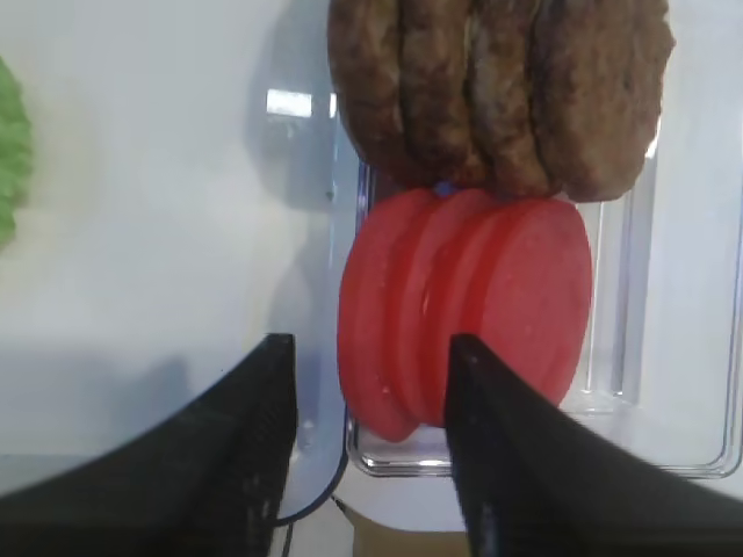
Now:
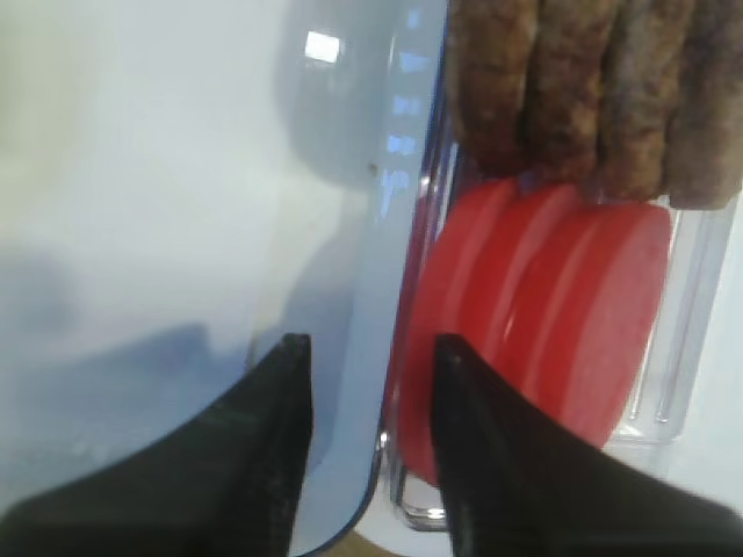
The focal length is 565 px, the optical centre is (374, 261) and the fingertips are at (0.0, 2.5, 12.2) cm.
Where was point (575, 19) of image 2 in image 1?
[423, 63]
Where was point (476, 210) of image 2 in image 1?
[383, 213]
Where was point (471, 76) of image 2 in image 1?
[354, 111]
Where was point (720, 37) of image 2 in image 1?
[549, 63]
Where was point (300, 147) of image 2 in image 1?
[269, 183]
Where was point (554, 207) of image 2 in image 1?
[461, 206]
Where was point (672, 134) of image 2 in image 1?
[539, 140]
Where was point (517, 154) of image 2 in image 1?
[416, 168]
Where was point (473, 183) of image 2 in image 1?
[390, 194]
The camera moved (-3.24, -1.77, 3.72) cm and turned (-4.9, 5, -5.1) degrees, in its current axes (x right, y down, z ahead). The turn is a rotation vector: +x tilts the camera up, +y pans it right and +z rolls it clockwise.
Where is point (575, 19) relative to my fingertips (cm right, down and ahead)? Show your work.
In image 1: (423, 63)
Lens distortion: small
Corrected for the turn = (423, 63) rotated by (4.9, -5, 5.1) degrees = (395, 11)
Parallax in x = 395 − 575 = -180 px
Pixels from centre = 395 − 374 = 21 px
Depth = (focal length × move right − pixels from centre × move ahead) / parallax = (565 × (-3.24) − 21 × 3.72) / (-180) = (-1830.6 − 78.12) / (-180) = -1908.72 / (-180) = 10.6 cm
Right of the camera = (x − centre x) × depth / focal length = (575 − 374) × 10.6 / 565 = 3.8 cm
Down from the camera = (y − centre y) × depth / focal length = (19 − 261) × 10.6 / 565 = -4.5 cm
Offset = (right, down, depth) − fingertips = (3.8, -4.5, 10.6) − (0.0, 2.5, 12.2) = (3.8, -7.0, -1.6) cm
Between the fingers? no
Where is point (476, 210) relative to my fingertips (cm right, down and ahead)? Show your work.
In image 1: (383, 213)
Lens distortion: small
Corrected for the turn = (383, 213) rotated by (4.9, -5, 5.1) degrees = (340, 163)
Parallax in x = 340 − 476 = -136 px
Pixels from centre = 340 − 374 = -34 px
Depth = (focal length × move right − pixels from centre × move ahead) / parallax = (565 × (-3.24) − (-34) × 3.72) / (-136) = (-1830.6 − (-126.48)) / (-136) = -1704.12 / (-136) = 12.5 cm
Right of the camera = (x − centre x) × depth / focal length = (476 − 374) × 12.5 / 565 = 2.3 cm
Down from the camera = (y − centre y) × depth / focal length = (210 − 261) × 12.5 / 565 = -1.1 cm
Offset = (right, down, depth) − fingertips = (2.3, -1.1, 12.5) − (0.0, 2.5, 12.2) = (2.3, -3.6, 0.3) cm
Between the fingers? no
